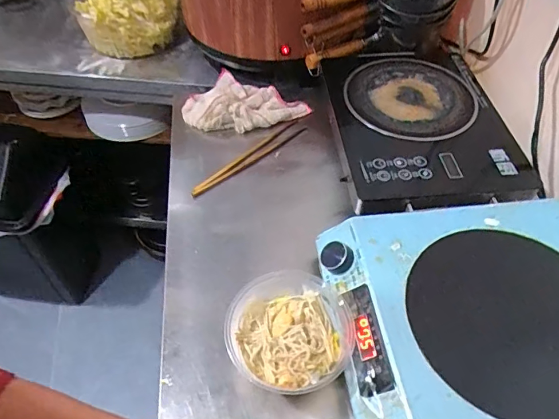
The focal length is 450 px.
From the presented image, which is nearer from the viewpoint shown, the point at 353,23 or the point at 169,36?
the point at 353,23

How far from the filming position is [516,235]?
2.009 ft

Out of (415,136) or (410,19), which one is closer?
(415,136)

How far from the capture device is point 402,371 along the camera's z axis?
0.494 meters

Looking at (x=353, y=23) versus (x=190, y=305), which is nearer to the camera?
(x=190, y=305)

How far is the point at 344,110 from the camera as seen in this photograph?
31.34 inches

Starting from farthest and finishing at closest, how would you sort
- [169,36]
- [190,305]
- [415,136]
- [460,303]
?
1. [169,36]
2. [415,136]
3. [190,305]
4. [460,303]

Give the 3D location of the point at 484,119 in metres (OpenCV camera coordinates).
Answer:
(0.347, -0.153, 0.766)

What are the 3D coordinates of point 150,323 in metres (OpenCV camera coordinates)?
(-0.423, 0.376, 1.487)

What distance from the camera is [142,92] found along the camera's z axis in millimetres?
1023

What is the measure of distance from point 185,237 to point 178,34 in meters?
0.548

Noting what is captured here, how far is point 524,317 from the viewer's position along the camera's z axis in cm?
53.7

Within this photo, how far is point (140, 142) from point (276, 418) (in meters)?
0.893

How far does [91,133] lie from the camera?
1223mm

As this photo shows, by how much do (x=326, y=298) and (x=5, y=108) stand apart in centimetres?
117.8

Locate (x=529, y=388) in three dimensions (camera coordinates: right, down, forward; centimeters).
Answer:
(26.7, 19.2, 48.3)

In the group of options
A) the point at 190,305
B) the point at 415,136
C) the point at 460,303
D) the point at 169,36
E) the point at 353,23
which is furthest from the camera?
the point at 169,36

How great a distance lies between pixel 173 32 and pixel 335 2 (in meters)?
0.366

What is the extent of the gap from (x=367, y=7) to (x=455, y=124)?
287 mm

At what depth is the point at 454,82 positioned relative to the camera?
32.24 inches

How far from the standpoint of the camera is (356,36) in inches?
35.56

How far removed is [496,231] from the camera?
616 millimetres

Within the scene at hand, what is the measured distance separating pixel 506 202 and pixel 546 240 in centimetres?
7.4
